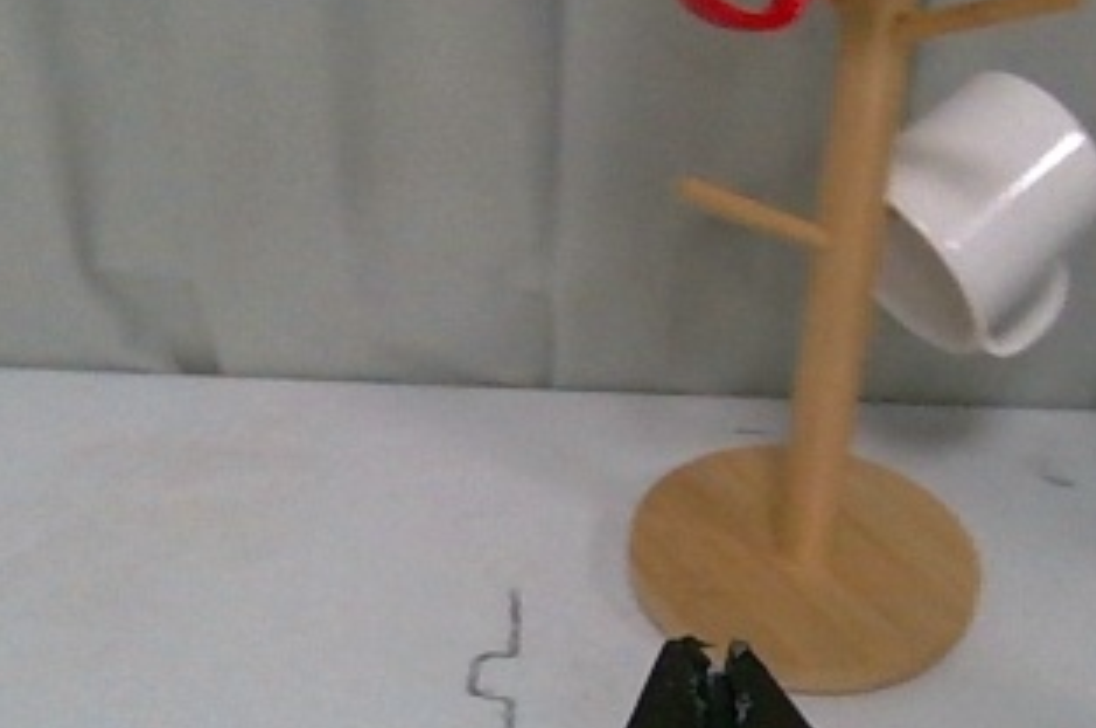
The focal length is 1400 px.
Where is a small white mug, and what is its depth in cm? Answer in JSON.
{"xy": [999, 180], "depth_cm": 43.4}
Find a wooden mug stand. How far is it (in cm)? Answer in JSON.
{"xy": [800, 547], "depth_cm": 49.5}
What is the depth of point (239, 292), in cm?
57.7
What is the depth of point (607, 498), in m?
0.553
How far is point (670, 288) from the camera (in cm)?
56.3
